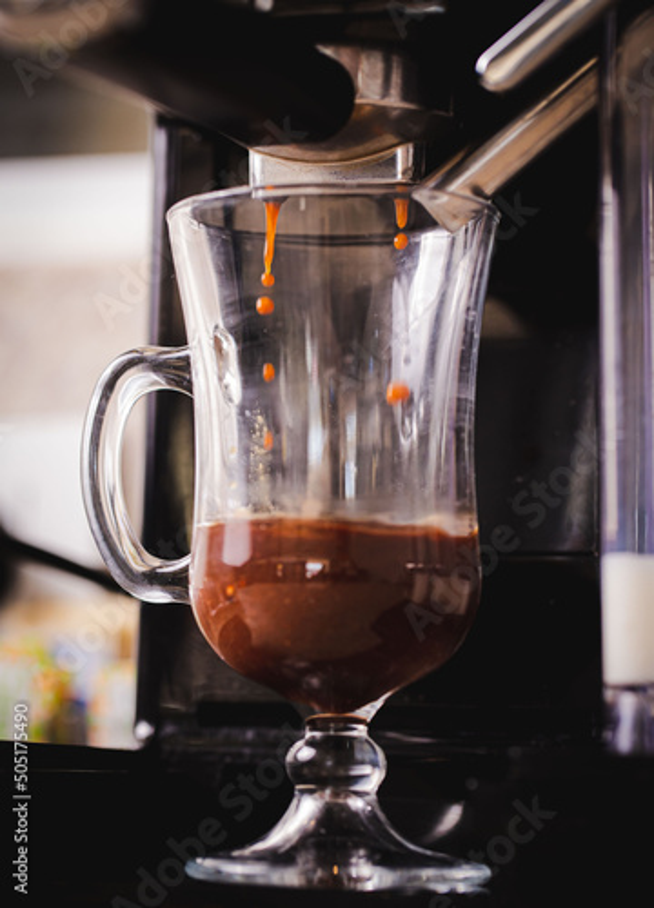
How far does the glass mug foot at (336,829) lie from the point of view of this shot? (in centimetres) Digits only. 40.4
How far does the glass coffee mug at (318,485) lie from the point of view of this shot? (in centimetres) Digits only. 40.4
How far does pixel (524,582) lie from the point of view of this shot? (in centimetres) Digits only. 48.3
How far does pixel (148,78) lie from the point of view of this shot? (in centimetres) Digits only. 35.6
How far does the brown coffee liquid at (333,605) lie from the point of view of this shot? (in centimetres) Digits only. 40.8
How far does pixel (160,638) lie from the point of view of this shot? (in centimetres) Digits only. 50.6
